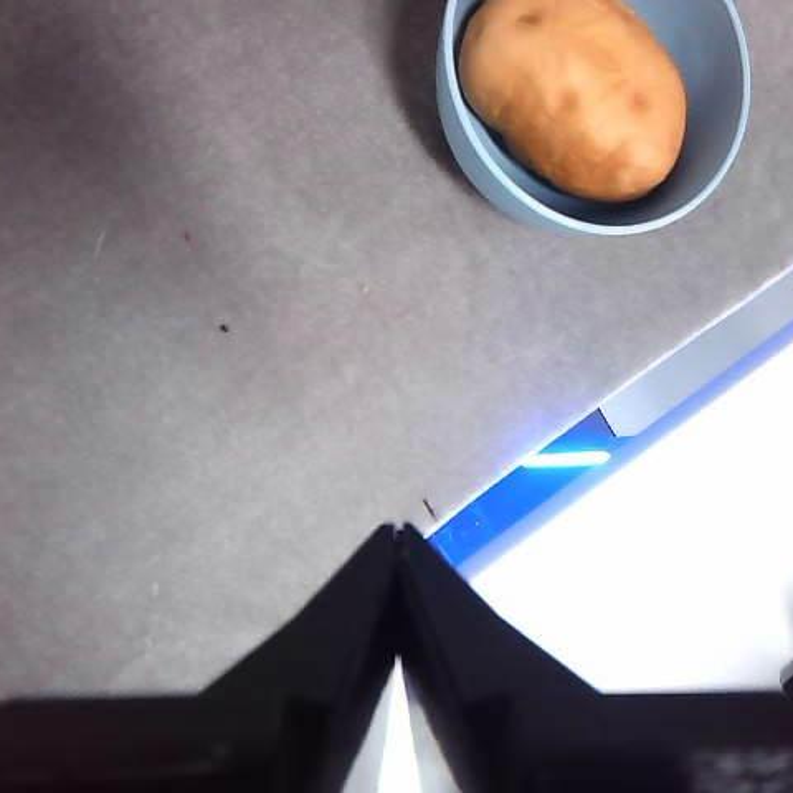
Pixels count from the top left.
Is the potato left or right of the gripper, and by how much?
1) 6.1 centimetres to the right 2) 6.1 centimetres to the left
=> 1
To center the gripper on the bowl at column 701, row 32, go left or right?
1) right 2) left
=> 1
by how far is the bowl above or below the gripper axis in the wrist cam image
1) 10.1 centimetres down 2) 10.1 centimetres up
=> 2
